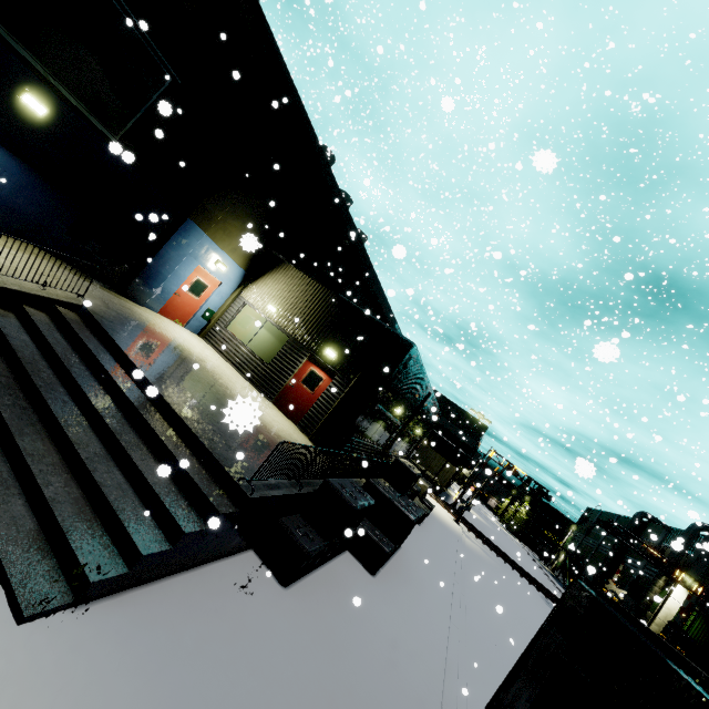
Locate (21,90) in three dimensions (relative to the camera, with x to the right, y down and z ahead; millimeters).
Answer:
(-7733, -6137, 8234)

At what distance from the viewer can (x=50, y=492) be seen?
15.0 ft

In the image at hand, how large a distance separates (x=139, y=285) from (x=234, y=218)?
14.2ft

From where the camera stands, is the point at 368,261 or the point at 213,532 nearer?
the point at 213,532

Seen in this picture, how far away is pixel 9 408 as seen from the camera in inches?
211

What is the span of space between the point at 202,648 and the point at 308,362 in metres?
10.1

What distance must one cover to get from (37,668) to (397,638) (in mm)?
7159

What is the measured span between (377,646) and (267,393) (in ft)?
29.4

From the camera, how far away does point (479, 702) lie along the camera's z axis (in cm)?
870

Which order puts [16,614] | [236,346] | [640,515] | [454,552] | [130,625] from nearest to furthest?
1. [16,614]
2. [130,625]
3. [236,346]
4. [454,552]
5. [640,515]

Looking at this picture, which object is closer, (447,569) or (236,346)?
(236,346)

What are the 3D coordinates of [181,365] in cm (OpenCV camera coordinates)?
(-479, 29, 980)

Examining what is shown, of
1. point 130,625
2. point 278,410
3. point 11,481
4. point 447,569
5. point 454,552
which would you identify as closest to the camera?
point 130,625

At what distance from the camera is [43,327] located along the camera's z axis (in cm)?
729

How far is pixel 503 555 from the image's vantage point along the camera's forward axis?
35844 millimetres

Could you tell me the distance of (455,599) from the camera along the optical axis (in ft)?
43.7

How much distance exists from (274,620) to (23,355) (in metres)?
6.42

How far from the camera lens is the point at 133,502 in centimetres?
507

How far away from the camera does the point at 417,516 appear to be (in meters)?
11.8

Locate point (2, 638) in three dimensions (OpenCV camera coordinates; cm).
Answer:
(-324, 262, 327)

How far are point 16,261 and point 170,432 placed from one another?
6247mm

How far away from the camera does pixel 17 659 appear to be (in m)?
3.20

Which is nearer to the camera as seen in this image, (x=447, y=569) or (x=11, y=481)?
(x=11, y=481)
